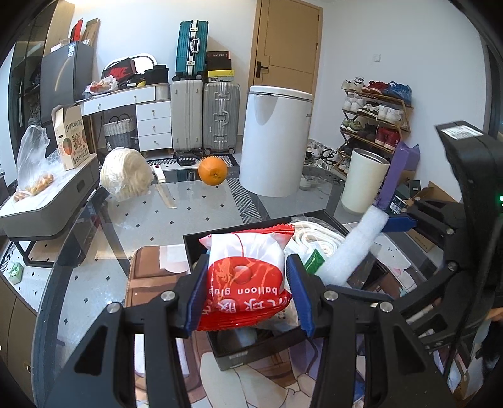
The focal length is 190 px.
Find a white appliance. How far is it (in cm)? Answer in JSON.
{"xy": [278, 114], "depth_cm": 31.7}
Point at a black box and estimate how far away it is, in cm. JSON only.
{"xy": [269, 343], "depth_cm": 10.7}
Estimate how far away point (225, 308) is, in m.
0.089
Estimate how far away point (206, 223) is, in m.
0.315
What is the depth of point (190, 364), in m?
0.131
